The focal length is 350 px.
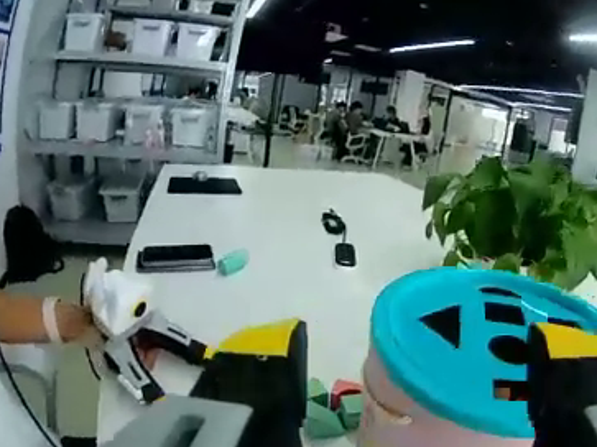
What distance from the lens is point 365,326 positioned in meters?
0.54

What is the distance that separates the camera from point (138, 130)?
2.06m

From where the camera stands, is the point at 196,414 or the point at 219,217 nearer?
the point at 196,414

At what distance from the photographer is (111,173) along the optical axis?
2.62 meters

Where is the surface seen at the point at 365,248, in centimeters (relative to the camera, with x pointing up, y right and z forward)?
(-6.4, 16.6, 84.9)

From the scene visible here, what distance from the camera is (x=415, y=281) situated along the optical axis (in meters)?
0.27

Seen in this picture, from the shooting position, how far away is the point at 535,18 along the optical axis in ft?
9.35

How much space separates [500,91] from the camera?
15.791 ft

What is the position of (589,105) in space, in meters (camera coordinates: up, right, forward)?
(1.845, 4.649, 3.906)

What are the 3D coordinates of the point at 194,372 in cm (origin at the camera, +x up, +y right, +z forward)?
(-19.3, -14.7, 41.3)

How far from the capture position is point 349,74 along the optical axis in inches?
227.84

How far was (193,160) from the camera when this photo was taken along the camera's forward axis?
6.930 ft

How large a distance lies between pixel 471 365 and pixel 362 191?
4.174 ft

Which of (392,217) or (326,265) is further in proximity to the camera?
(392,217)

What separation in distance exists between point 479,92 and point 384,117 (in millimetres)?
1780

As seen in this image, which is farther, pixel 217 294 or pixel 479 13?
pixel 479 13

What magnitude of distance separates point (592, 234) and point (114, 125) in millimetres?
2583

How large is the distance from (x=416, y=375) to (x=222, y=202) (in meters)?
0.99

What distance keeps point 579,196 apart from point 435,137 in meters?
5.74

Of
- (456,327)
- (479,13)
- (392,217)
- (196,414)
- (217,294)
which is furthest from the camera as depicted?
(479,13)

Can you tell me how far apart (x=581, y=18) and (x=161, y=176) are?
4252mm

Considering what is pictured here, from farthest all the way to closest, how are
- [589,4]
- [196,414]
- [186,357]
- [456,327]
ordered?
[589,4] → [186,357] → [456,327] → [196,414]

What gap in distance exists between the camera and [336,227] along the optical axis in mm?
947
